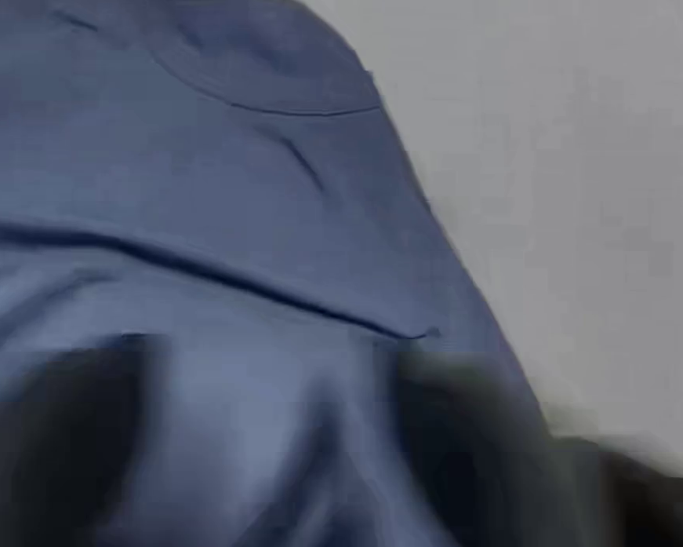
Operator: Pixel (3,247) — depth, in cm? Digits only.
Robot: 14.5
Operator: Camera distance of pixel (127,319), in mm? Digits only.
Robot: 152
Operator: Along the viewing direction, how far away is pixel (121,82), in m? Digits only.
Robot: 0.184
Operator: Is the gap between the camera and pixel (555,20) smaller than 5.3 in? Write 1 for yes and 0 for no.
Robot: 0
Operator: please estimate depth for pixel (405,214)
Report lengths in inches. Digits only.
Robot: 7.4
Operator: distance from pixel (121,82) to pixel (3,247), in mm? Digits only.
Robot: 100
